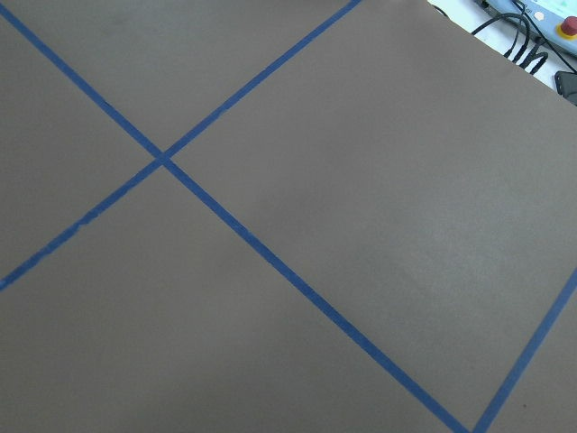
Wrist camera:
depth of the spot at pixel 521,161
[m] Use a full sentence. By my estimate, the spot at pixel 521,161 is 0.47 m from the camera.
How far apart are the spot at pixel 77,238 and the spot at pixel 283,395 in real space, point to point? [m] Use a full sentence. The Euclidean distance from the spot at pixel 77,238 to the spot at pixel 283,395 measures 0.24 m.
Give me the range from the camera to the spot at pixel 178,262. [m] Answer in a sentence. The camera's distance to the spot at pixel 178,262 comes out to 0.39 m.
Is the spot at pixel 283,395 less than 0.2 m away from where the picture was taken? no
